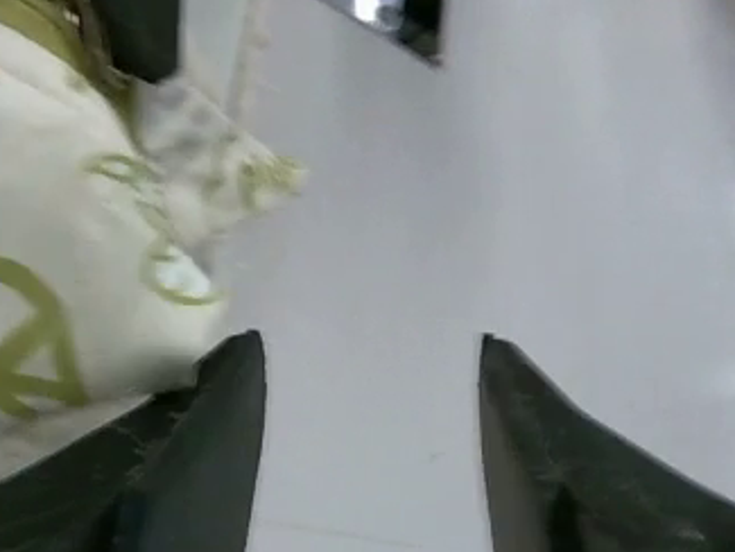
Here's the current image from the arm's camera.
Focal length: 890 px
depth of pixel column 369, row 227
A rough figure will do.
roughly 48 cm
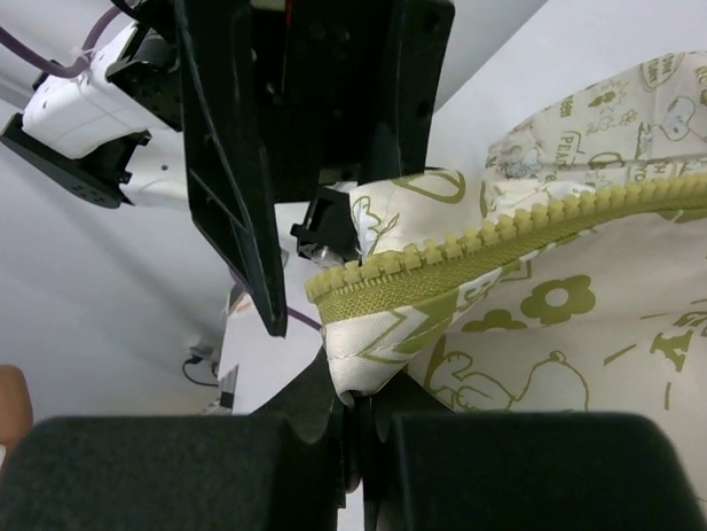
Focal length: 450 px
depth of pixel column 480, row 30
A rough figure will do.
roughly 68 cm
